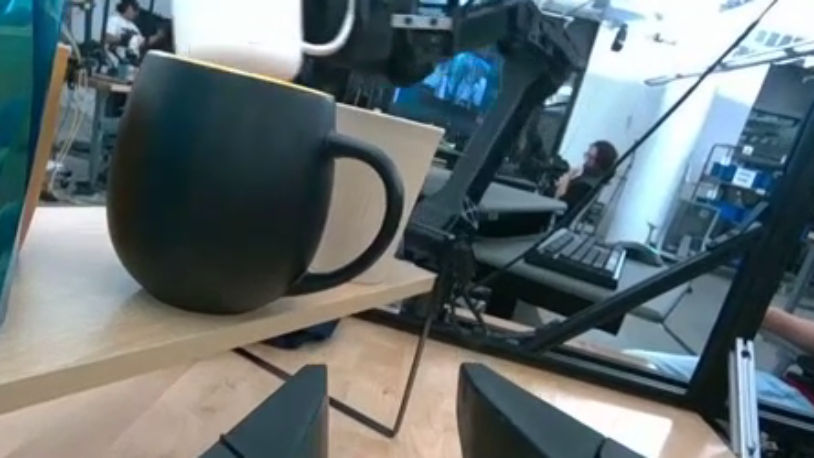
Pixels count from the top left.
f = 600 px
(1) Tell me the distance from the viewpoint to the black mug. Use a full sentence.
Solution: The black mug appears at a camera distance of 23.6 centimeters.
(2) Is the black mug's width under 7.1 centimeters? (yes/no)
Solution: No.
(3) What's the camera depth reading for the handle located at (342, 147)? Use a full sentence.
Solution: From the lens, the handle located at (342, 147) is about 26.3 centimeters away.
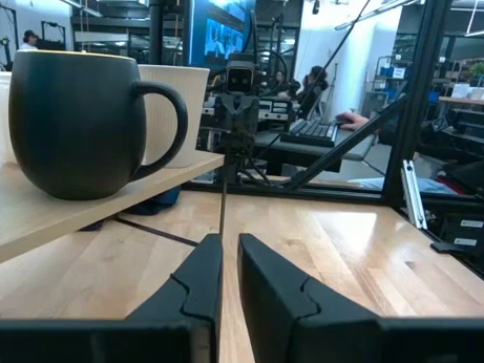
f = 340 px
(4) Tell me the distance from the viewpoint to the black mug. Use a full sentence.
Solution: The black mug appears at a camera distance of 22.4 centimeters.
(5) What's the camera depth reading for the handle? Use a full sentence.
Solution: From the lens, the handle is about 25.4 centimeters away.
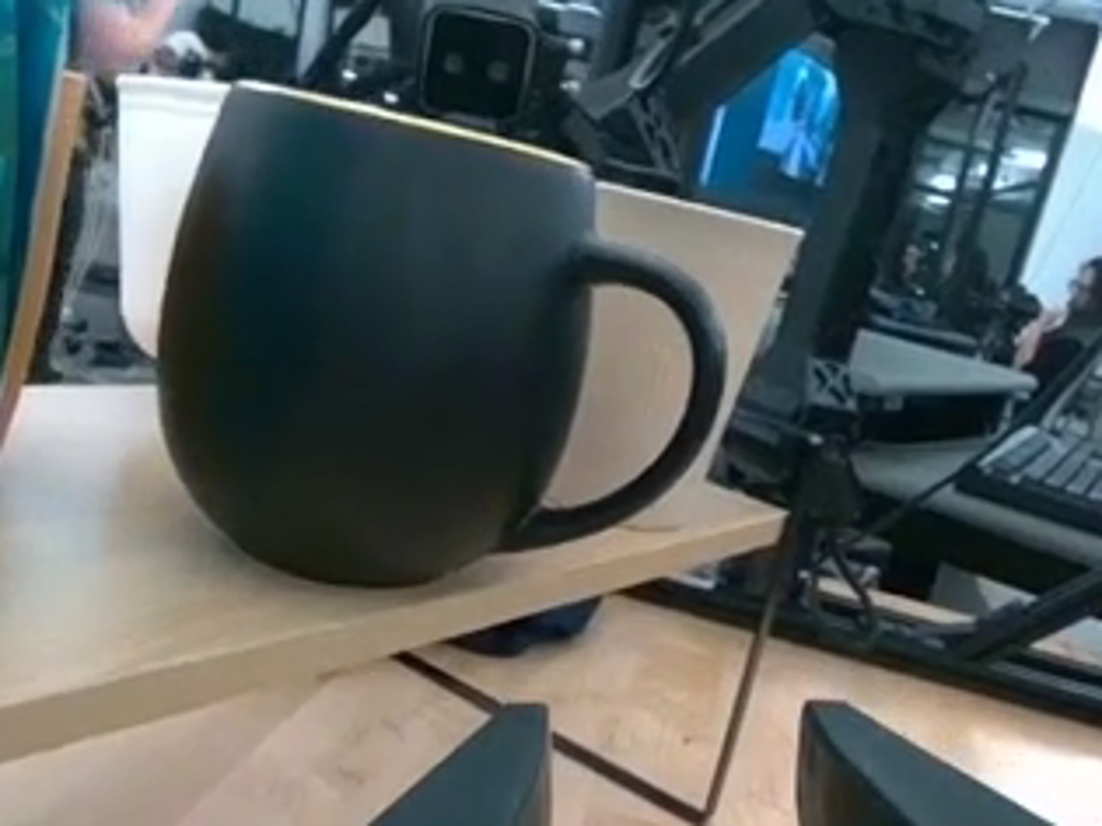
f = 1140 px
(6) Tell me the distance from the viewpoint to the handle located at (610, 267). Use a full sentence.
Solution: The handle located at (610, 267) appears at a camera distance of 26.0 centimeters.
(7) What's the camera depth reading for the black mug? Use a full sentence.
Solution: From the lens, the black mug is about 23.5 centimeters away.
